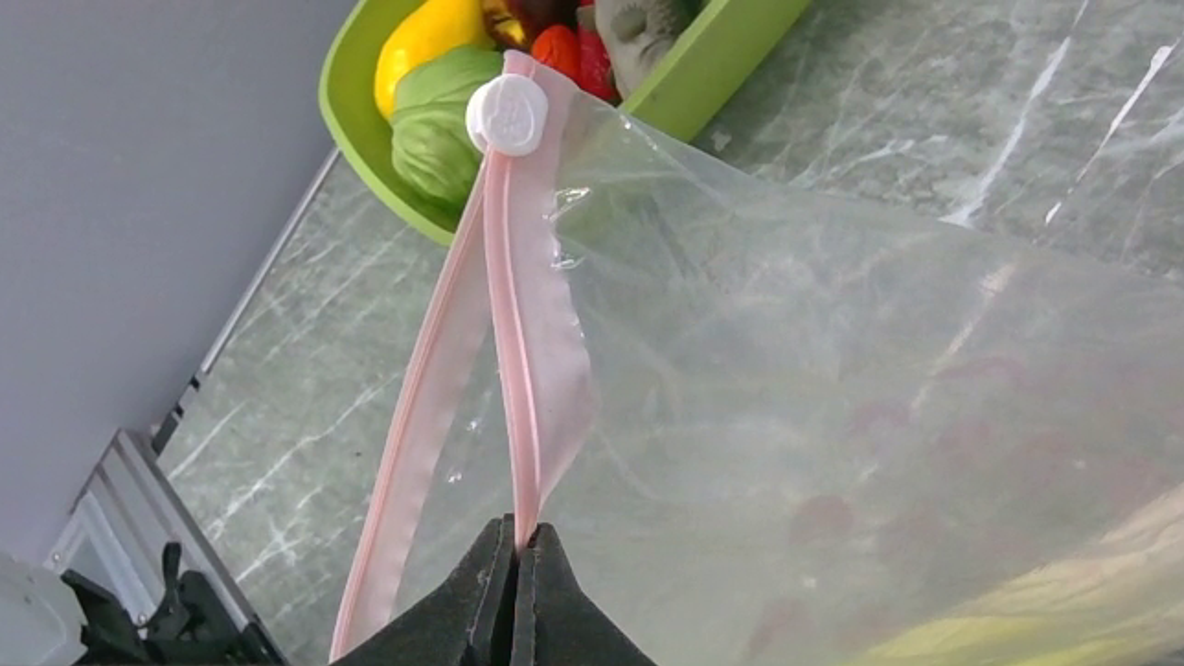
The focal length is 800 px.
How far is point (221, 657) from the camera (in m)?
0.550
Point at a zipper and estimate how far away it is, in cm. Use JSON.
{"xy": [530, 368], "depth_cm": 15.3}
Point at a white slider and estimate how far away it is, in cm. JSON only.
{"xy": [508, 114], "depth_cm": 16.1}
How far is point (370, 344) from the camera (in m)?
0.584
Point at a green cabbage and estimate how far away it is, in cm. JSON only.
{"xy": [434, 127], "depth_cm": 47.6}
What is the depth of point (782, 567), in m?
0.379
